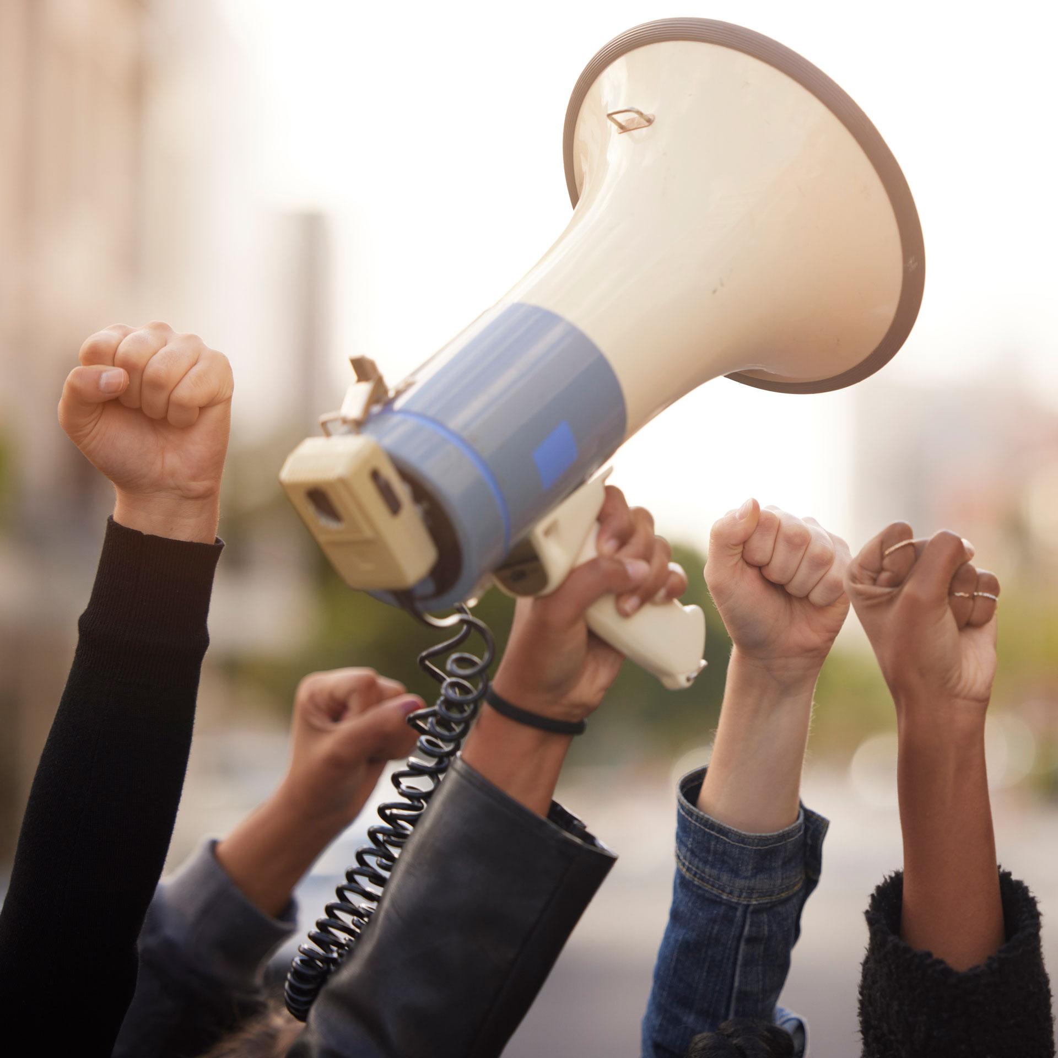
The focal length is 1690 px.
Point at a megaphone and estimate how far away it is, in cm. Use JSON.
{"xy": [624, 325], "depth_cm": 97.6}
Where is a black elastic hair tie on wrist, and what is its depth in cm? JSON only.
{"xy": [532, 716], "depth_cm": 95.6}
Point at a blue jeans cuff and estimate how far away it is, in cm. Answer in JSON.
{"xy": [746, 852], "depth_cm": 112.4}
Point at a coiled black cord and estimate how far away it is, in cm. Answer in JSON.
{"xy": [401, 813], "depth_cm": 106.1}
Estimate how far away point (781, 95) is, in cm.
102.0
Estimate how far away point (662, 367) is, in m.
1.003
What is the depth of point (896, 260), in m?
1.059
